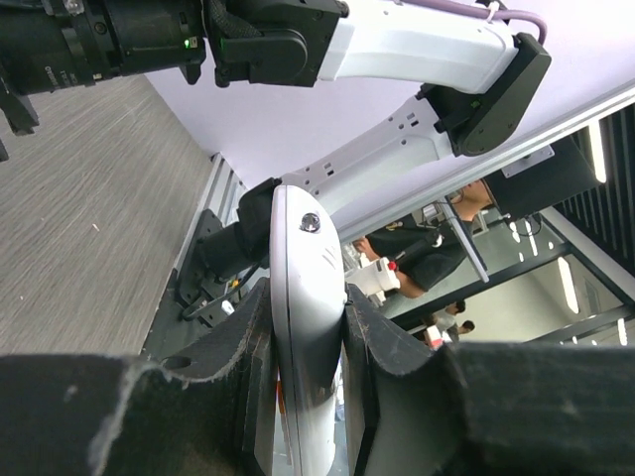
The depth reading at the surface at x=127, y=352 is 338 mm.
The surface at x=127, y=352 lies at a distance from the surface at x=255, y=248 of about 181 mm.
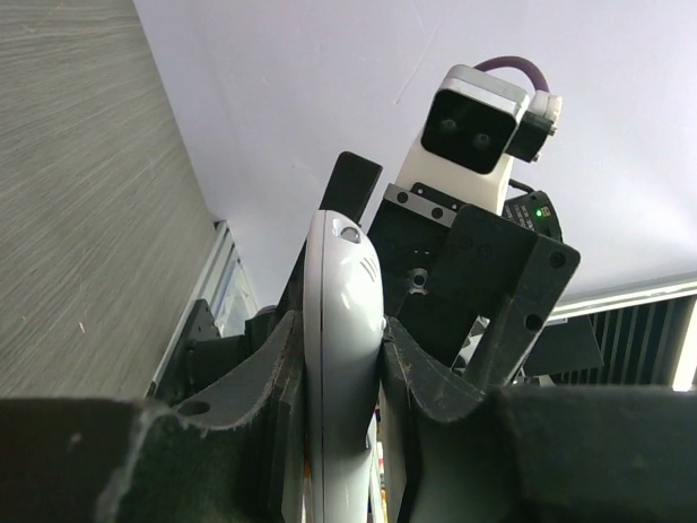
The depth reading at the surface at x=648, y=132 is 685 mm.
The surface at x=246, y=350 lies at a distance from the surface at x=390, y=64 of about 431 mm.
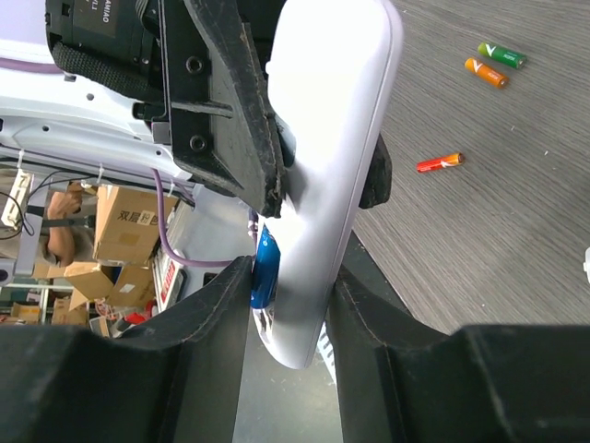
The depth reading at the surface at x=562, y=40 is 267 mm.
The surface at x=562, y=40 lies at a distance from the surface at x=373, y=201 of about 275 mm.
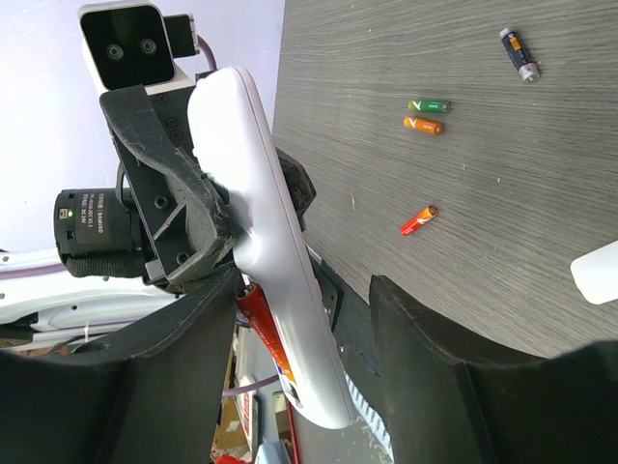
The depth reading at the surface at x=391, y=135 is 377 mm.
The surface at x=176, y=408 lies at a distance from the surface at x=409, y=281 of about 304 mm.
